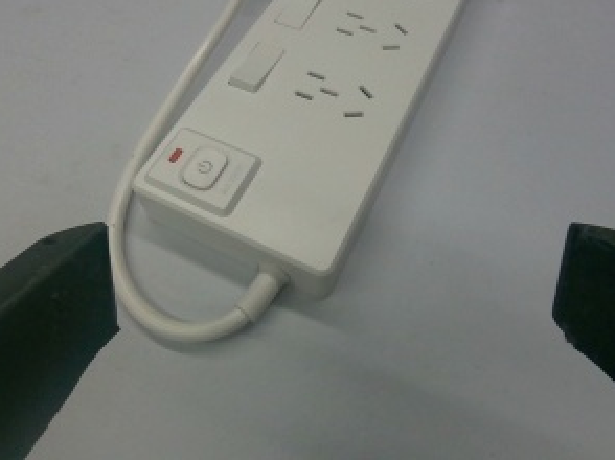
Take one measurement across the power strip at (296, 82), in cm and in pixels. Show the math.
Actual size ≈ 8.6 cm
Opposite edges: (232, 52), (403, 132)
Apparent size = √((403 - 232)² + (132 - 52)²) = 189 px
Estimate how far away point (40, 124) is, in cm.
22.3
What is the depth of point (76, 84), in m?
0.236
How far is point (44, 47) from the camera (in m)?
0.250
